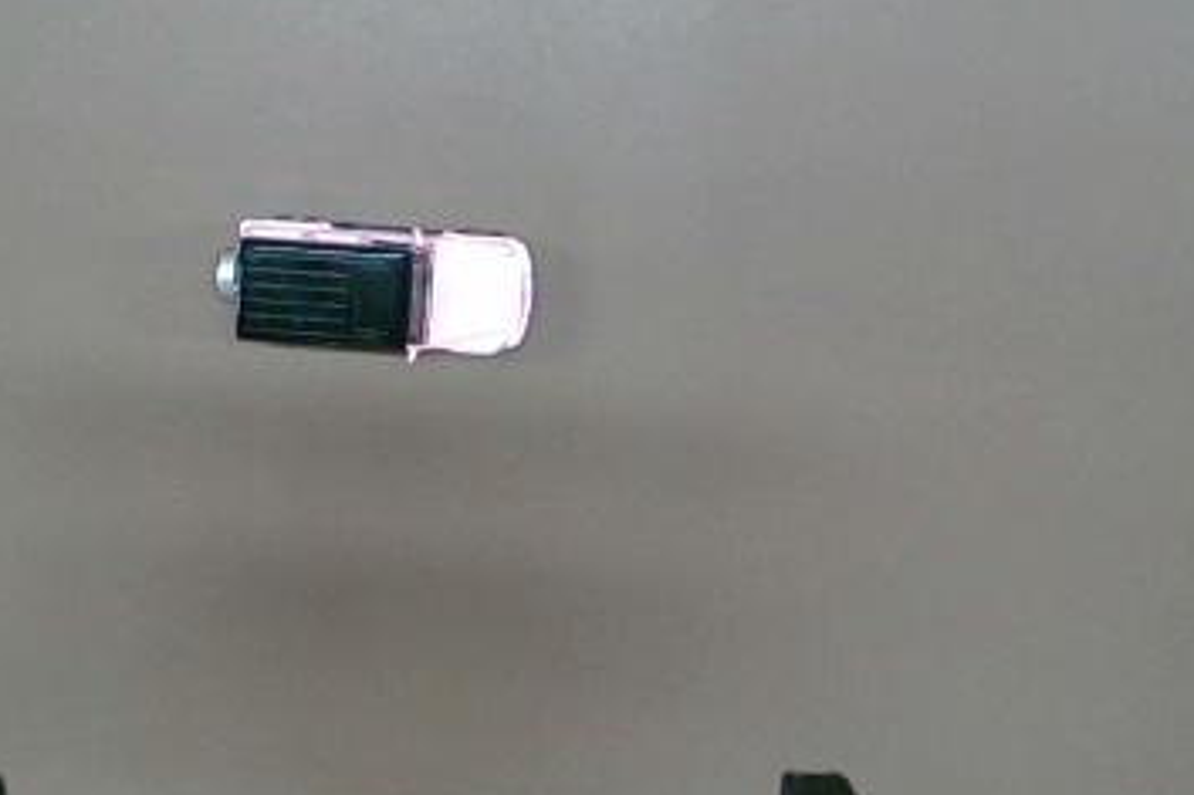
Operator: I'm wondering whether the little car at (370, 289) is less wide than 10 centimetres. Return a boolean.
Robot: True
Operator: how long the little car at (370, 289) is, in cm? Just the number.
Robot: 13.3
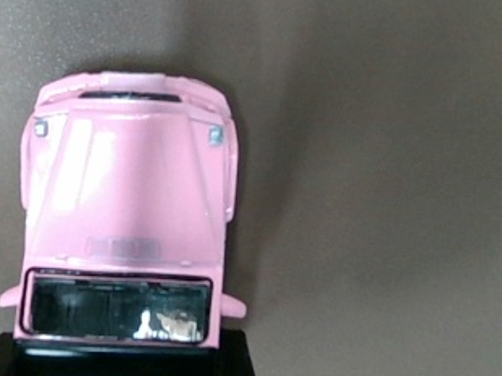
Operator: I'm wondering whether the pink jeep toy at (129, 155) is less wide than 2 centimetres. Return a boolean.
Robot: False
